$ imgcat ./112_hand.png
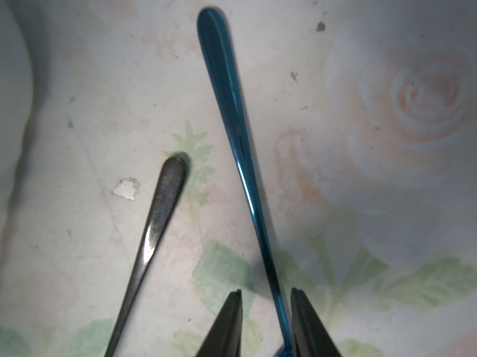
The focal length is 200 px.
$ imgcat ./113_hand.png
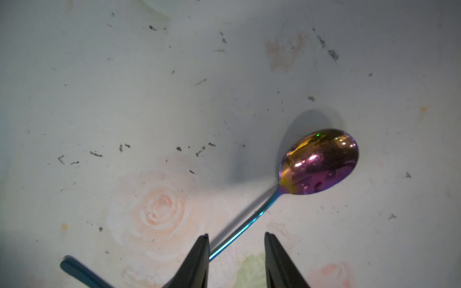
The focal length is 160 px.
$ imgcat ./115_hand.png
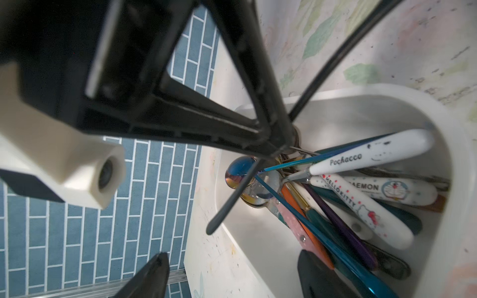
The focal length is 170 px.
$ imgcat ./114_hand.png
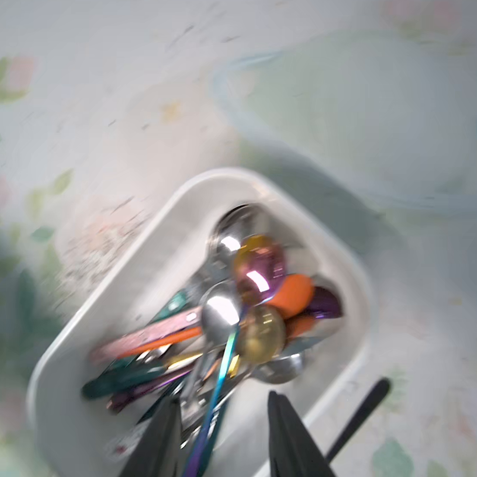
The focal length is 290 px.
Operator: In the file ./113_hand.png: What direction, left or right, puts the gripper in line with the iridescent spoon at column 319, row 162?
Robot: right
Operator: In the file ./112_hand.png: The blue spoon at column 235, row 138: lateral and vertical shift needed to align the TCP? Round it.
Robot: 1 cm to the left / 6 cm up
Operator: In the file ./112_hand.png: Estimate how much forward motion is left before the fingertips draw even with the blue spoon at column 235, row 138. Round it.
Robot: 3 cm
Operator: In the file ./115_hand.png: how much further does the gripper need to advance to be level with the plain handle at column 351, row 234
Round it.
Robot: 3 cm
